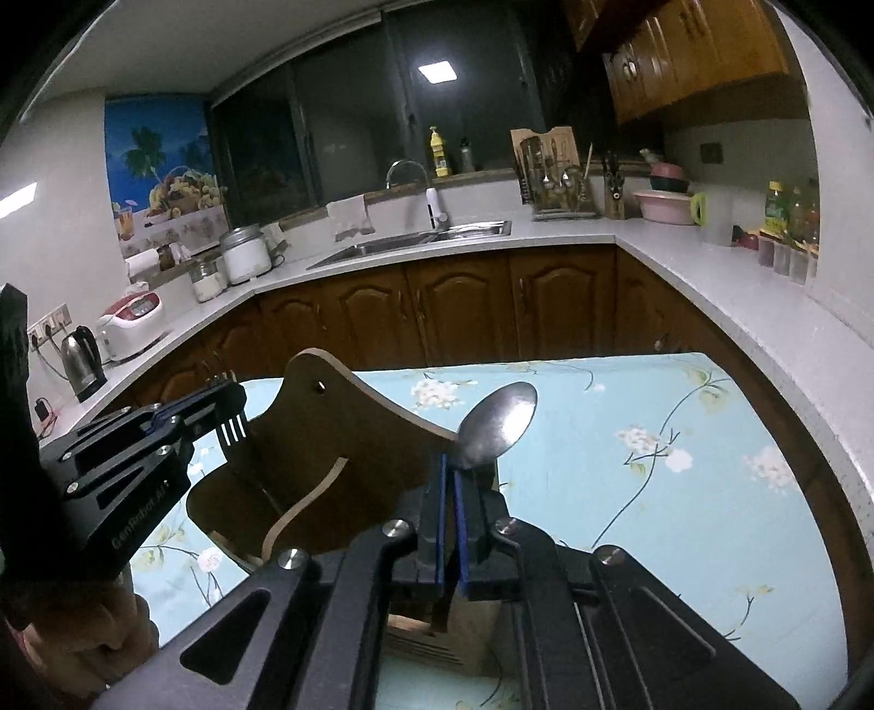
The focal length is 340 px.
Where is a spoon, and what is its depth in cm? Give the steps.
Location: (498, 420)
Edges: (455, 465), (533, 386)
Span in pixels = sqrt((533 - 455)**2 + (465 - 386)**2) = 111 px
True span ~ 3.8 cm
Distance = focal length * true span / span in pixels = 340 * 3.8 / 111 = 11.6 cm
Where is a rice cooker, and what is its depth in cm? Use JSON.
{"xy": [247, 257], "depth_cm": 147.8}
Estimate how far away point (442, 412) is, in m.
0.387
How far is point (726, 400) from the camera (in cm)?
29.1
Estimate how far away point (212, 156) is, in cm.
151.4
